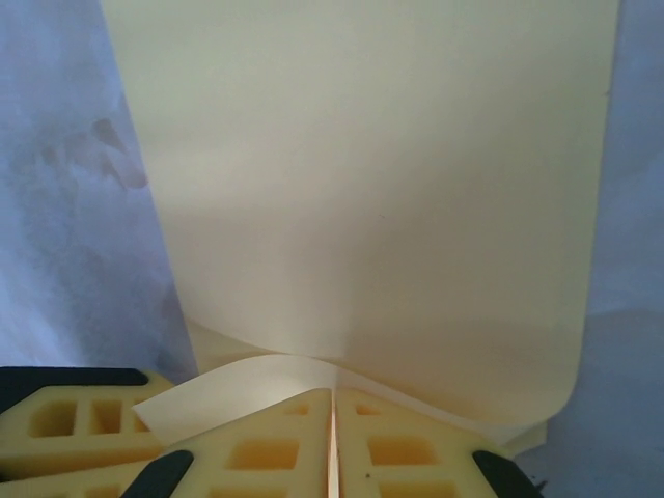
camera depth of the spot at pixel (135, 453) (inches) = 4.0
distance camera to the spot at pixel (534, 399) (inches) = 2.8
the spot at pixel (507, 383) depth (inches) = 2.9
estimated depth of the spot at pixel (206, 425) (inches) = 4.4
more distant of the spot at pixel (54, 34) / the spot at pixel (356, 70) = spot at pixel (54, 34)
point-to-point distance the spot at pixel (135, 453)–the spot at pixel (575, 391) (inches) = 3.9
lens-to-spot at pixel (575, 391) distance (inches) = 2.7
